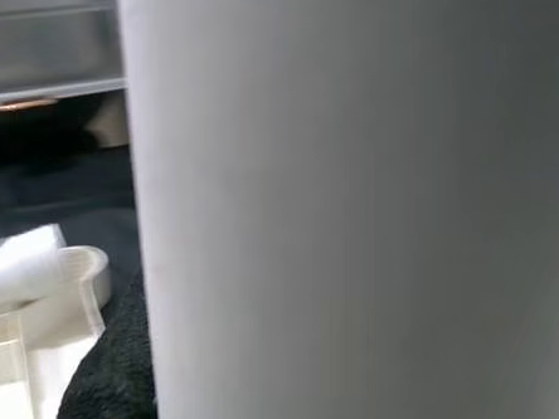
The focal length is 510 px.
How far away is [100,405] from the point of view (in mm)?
61

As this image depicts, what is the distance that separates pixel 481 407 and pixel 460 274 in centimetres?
1.8

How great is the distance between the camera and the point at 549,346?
0.184 feet

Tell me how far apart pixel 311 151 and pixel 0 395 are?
21.1cm

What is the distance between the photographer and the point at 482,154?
1.72 inches

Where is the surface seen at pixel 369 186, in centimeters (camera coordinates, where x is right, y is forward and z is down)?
(0.8, 4.5, -0.2)

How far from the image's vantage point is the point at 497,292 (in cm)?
5.0

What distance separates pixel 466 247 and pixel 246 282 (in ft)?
0.07

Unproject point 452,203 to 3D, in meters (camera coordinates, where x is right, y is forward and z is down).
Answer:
(0.015, 0.045, -0.001)

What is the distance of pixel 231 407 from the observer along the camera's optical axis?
0.06 metres

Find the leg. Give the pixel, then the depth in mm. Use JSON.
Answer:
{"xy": [340, 225], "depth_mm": 47}

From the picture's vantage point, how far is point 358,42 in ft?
0.13

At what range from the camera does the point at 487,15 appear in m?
0.04

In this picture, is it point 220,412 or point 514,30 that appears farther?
point 220,412

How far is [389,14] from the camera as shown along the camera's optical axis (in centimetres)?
3.9
